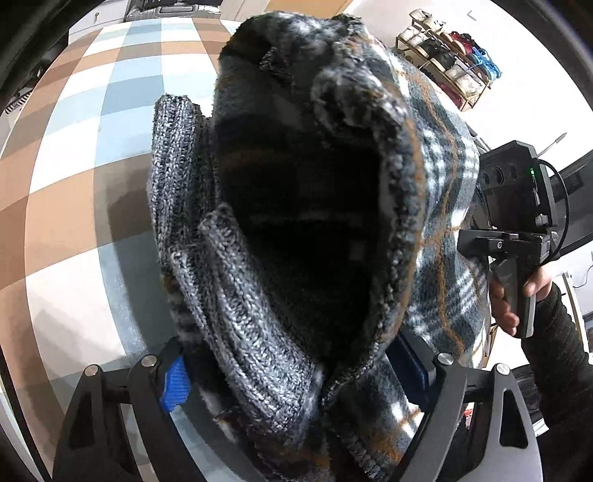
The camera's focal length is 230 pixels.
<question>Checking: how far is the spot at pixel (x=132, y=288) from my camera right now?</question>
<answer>0.107m</answer>
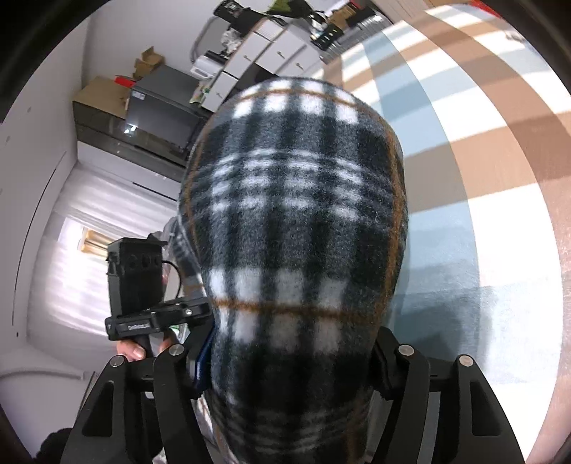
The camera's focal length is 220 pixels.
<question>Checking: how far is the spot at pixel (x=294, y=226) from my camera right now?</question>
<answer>0.064m</answer>
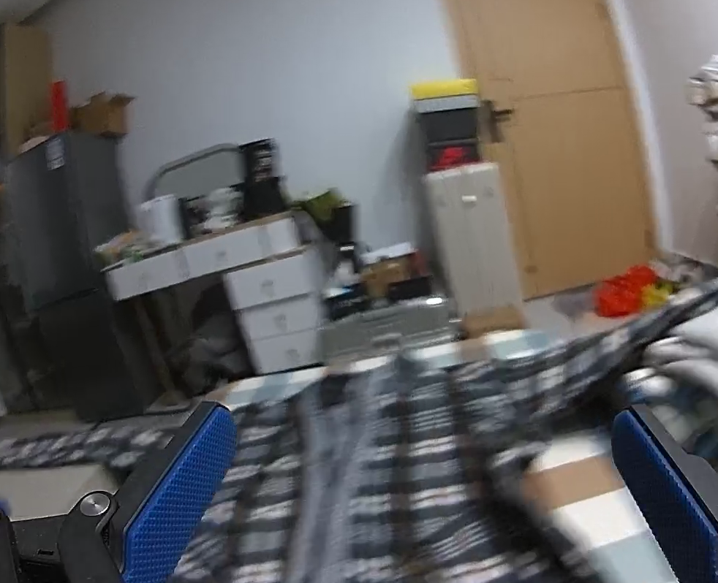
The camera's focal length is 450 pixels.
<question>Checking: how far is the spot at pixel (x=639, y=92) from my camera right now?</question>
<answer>1.661m</answer>
